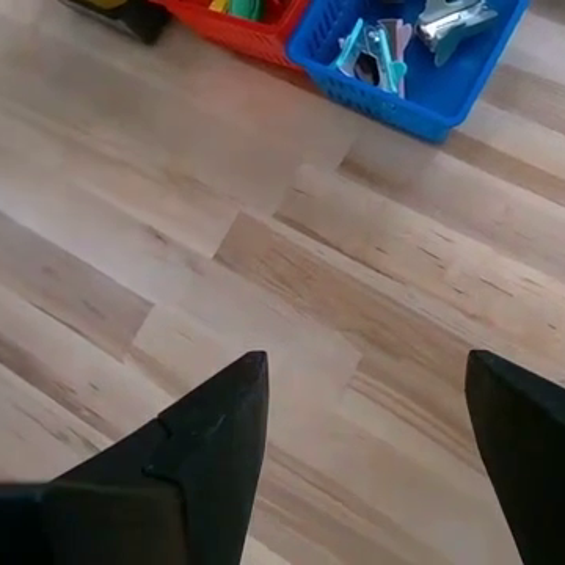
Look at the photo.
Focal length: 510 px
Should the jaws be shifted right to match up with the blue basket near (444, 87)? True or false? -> true
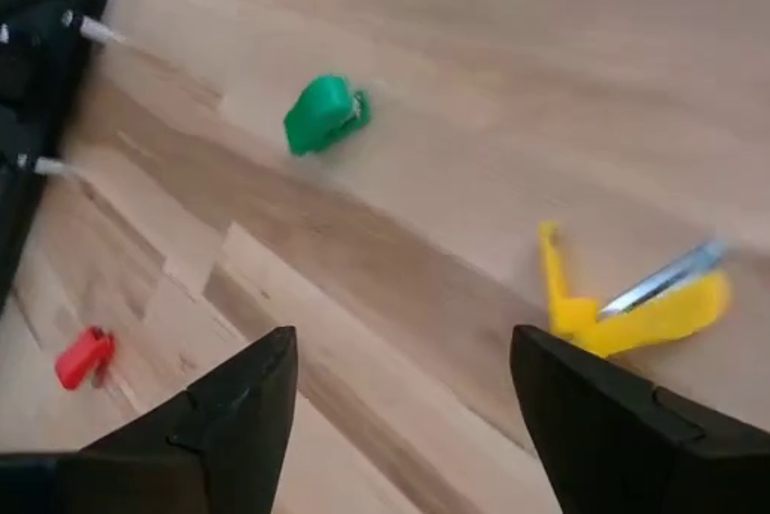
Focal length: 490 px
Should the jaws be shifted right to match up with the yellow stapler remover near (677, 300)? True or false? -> true
